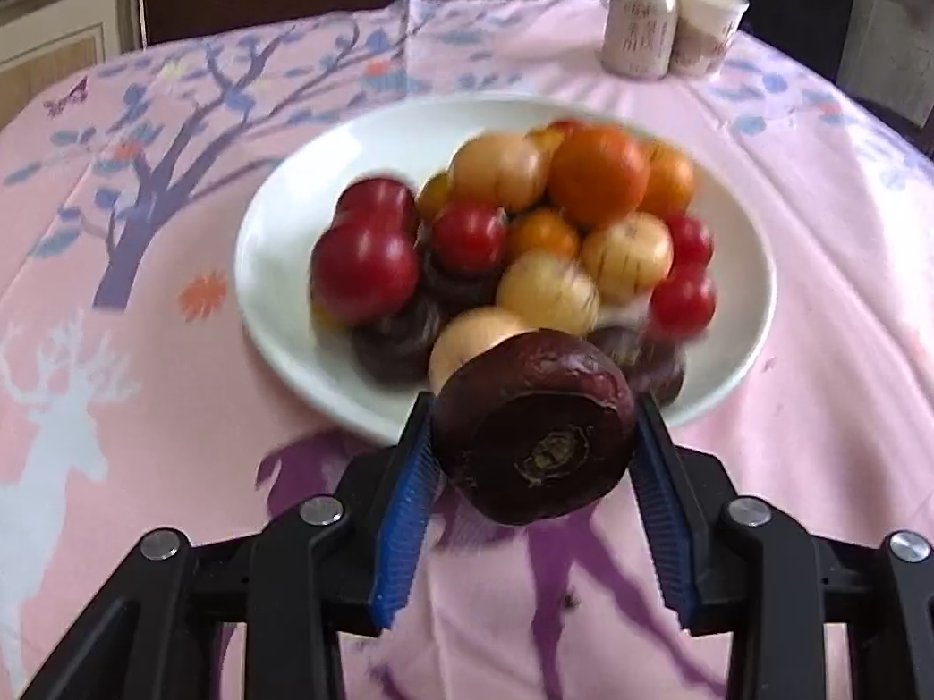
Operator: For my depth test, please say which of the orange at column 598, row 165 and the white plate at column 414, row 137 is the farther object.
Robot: The white plate
